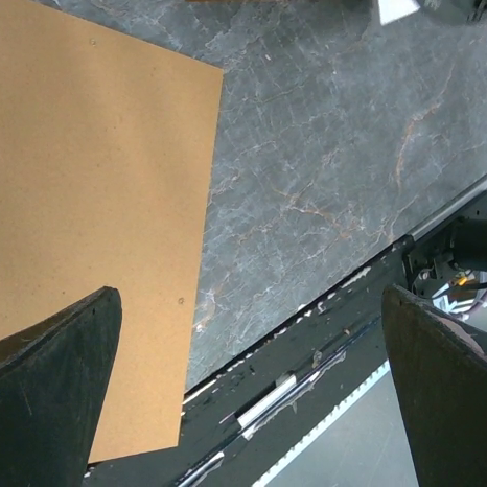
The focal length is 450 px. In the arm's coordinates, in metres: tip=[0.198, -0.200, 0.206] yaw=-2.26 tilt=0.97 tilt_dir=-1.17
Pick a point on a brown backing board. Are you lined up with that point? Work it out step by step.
Brown backing board: at (12, 129)
Going straight down, the gripper lands at: (91, 252)
Offset right in the picture ~ -0.046 m
Offset up in the picture ~ 0.079 m
Picture right, in the arm's axes = (cos(yaw), sin(yaw)) = (cos(-2.26), sin(-2.26)) = (-0.636, -0.772)
Picture up, in the arm's axes = (-sin(yaw), cos(yaw)) = (0.772, -0.636)
Move = offset right * picture right + offset up * picture up = -0.046 * (-0.636, -0.772) + 0.079 * (0.772, -0.636) = (0.090, -0.015) m
Target = tip + move = (0.198, -0.200) + (0.090, -0.015) = (0.288, -0.215) m
Distance to move = sqrt(0.090**2 + (-0.015)**2) = 0.091 m
Lined up (within 0.02 m)? 0.091 >= 0.02, so no
